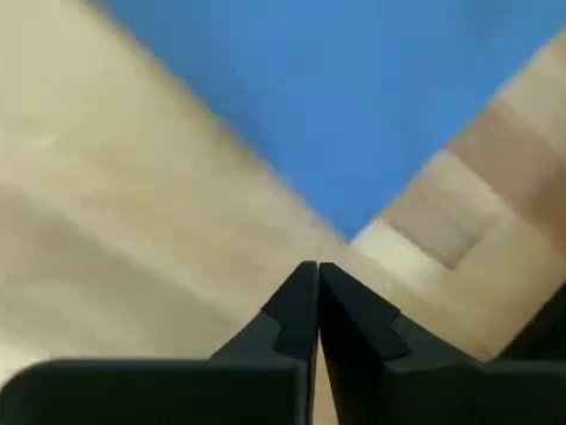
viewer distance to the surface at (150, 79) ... 10.5 centimetres
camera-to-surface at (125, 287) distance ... 11.9 centimetres
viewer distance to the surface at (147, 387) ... 3.4 centimetres
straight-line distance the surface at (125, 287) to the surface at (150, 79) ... 6.3 centimetres
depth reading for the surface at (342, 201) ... 12.1 centimetres
